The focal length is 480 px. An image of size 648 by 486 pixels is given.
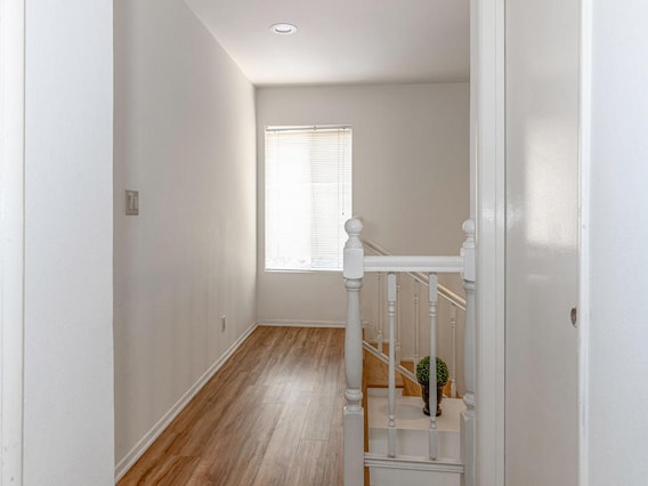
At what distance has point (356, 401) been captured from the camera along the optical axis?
1906 millimetres

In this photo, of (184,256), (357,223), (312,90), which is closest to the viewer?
(357,223)

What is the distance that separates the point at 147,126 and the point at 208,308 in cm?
145

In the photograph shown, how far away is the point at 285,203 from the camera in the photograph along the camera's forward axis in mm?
5150

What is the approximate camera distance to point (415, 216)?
504 cm

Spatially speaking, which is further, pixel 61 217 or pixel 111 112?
pixel 111 112

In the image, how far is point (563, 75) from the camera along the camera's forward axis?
1.02m

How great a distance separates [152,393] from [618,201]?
2.36 m

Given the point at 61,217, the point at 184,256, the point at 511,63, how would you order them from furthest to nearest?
1. the point at 184,256
2. the point at 511,63
3. the point at 61,217

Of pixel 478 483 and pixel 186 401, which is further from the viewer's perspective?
pixel 186 401

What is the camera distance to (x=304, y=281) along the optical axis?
5.12 meters

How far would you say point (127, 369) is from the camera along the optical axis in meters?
2.20

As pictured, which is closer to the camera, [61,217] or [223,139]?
[61,217]

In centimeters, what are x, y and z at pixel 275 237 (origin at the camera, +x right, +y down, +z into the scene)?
(-53, -6, 517)

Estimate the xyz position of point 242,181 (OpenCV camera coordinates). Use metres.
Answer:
(-0.77, -0.57, 4.47)

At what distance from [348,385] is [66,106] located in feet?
4.89

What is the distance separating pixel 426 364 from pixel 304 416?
0.77m

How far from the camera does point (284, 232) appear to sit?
203 inches

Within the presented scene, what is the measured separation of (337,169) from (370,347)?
231cm

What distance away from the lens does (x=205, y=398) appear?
302cm

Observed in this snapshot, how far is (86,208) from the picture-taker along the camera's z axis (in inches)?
32.9

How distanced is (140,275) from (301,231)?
287cm

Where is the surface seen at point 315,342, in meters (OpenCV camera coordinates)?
(-0.08, 0.93, 4.46)
